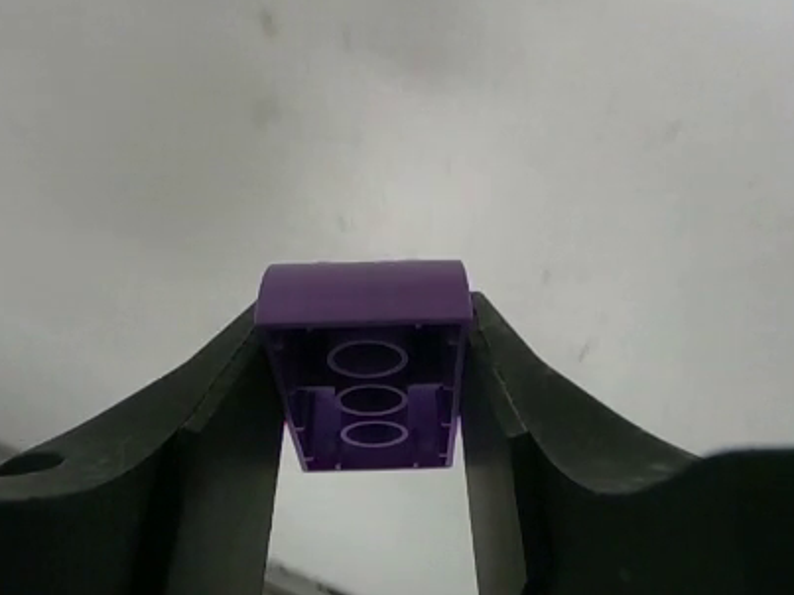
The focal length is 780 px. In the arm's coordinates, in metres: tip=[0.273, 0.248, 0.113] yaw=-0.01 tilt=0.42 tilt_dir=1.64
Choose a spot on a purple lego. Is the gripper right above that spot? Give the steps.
Purple lego: at (363, 298)
Spot straight below the gripper: (374, 311)
Offset right in the picture ≈ 0.000 m
Offset up in the picture ≈ 0.013 m
Picture right, in the arm's axes = (cos(yaw), sin(yaw)) = (cos(-0.01), sin(-0.01)) = (1.000, -0.010)
Picture up, in the arm's axes = (-sin(yaw), cos(yaw)) = (0.010, 1.000)
Move = offset right × picture right + offset up × picture up = 0.000 × (1.000, -0.010) + 0.013 × (0.010, 1.000) = (0.000, 0.013) m
Target = tip + move = (0.273, 0.248) + (0.000, 0.013) = (0.273, 0.261) m
Distance to move = √(0.000² + 0.013²) = 0.013 m
Lined up (within 0.02 m)? 0.013 < 0.02, so yes
